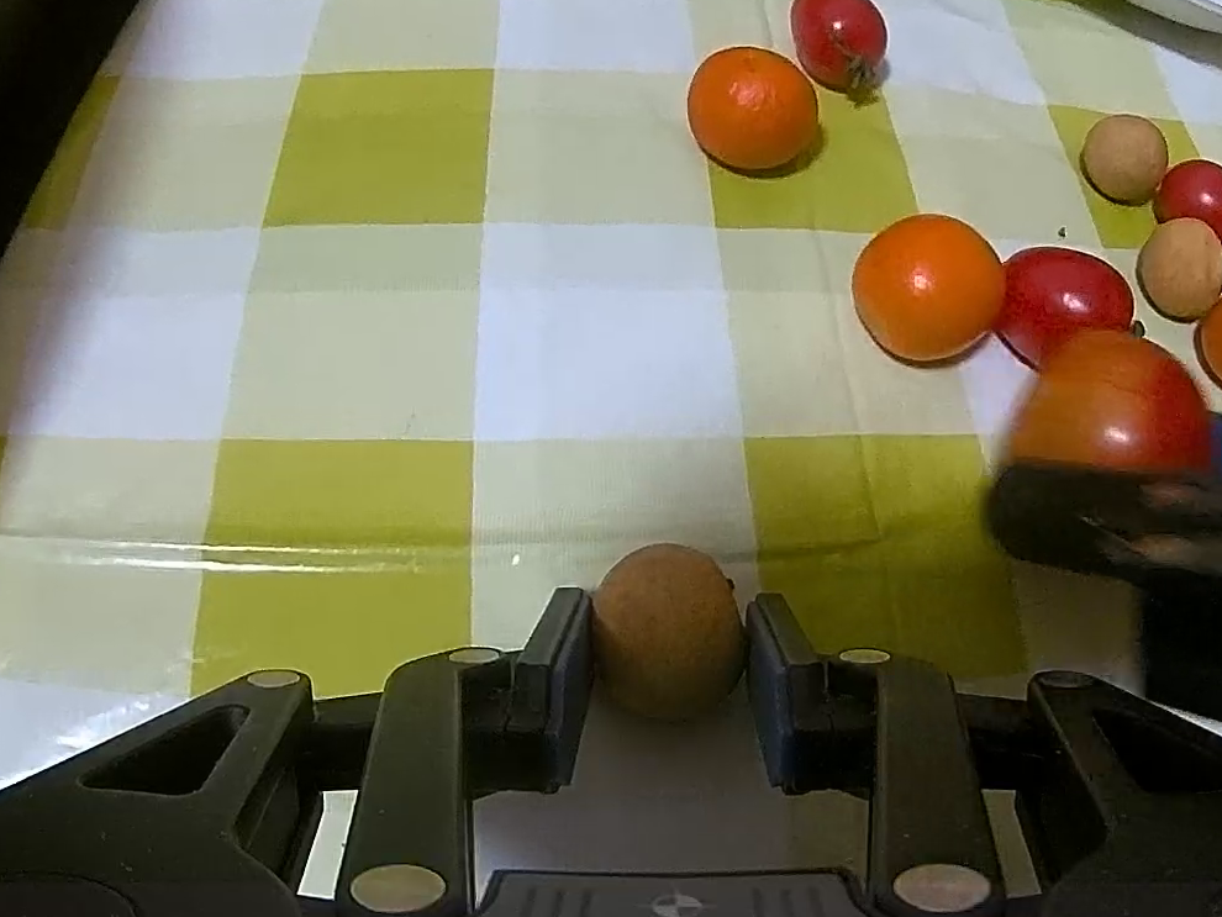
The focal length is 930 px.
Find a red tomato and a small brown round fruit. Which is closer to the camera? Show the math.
Red tomato: at (1058, 290), depth ≈ 19.9 cm
Small brown round fruit: at (667, 614), depth ≈ 14.3 cm
Depths: 14.3 < 19.9
Answer: small brown round fruit
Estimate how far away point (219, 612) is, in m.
0.162
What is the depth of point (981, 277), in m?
0.195
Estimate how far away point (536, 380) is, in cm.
19.7
